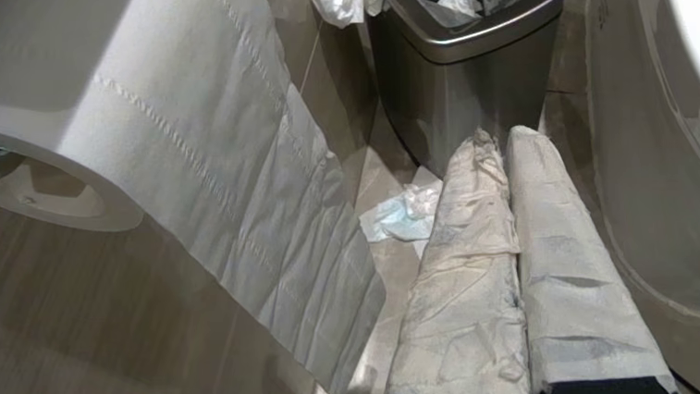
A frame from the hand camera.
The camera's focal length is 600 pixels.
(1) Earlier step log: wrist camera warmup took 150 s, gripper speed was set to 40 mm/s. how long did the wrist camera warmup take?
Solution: The wrist camera warmup took 150 s.
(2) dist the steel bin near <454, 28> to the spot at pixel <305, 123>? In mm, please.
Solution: 350 mm
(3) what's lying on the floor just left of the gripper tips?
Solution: A crumpled piece of white and pale blue tissue or paper is on the floor there.
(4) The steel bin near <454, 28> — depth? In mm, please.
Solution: 607 mm
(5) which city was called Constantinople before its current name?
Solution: Istanbul was formerly called Constantinople.
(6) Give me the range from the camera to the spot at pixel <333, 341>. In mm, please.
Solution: 419 mm
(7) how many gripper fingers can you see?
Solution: Two.
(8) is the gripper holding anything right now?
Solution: No, there's nothing held between the fingers.
